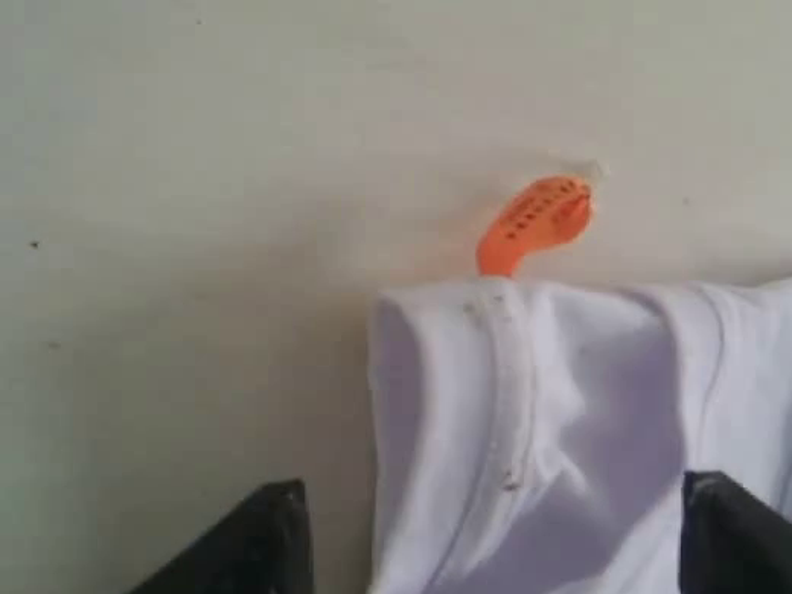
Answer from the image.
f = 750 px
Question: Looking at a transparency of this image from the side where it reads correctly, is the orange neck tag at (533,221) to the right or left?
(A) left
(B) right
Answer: B

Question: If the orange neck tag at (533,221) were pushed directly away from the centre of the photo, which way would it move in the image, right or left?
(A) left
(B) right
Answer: B

